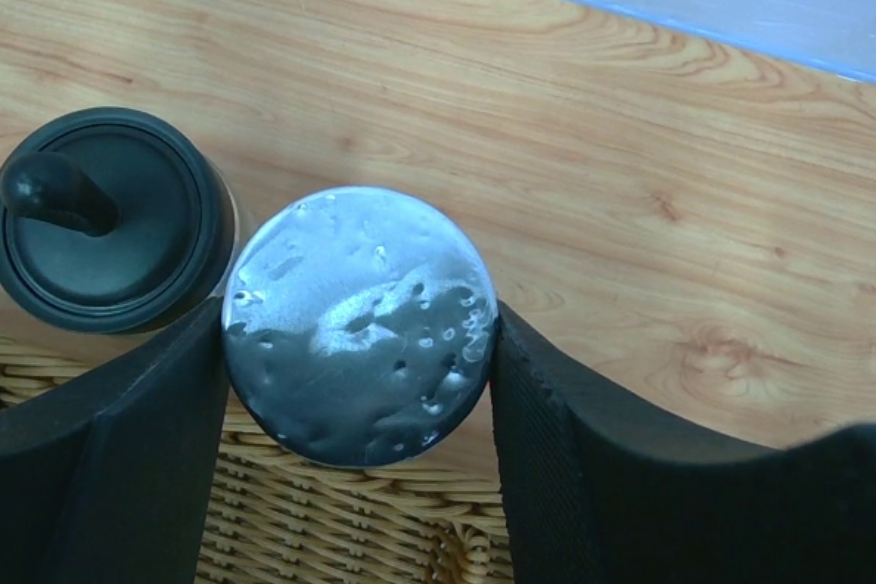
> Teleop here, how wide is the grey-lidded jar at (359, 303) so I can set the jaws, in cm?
about 5.4cm
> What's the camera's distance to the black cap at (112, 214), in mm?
about 161mm
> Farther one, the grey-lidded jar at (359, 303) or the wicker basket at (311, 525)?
the wicker basket
